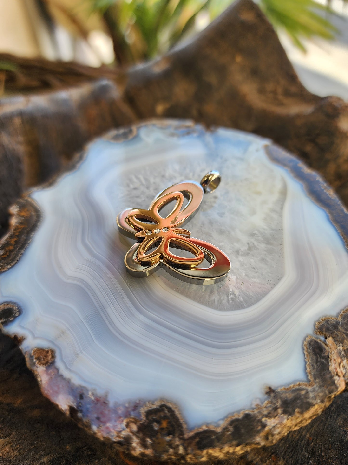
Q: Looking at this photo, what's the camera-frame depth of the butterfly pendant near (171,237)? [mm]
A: 116 mm
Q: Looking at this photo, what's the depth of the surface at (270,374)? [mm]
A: 95 mm
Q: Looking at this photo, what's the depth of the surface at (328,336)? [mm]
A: 100 mm
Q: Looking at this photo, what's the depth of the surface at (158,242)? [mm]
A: 118 mm
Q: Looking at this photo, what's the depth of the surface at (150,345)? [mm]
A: 99 mm
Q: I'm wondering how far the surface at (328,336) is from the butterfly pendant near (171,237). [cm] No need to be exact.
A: 4 cm
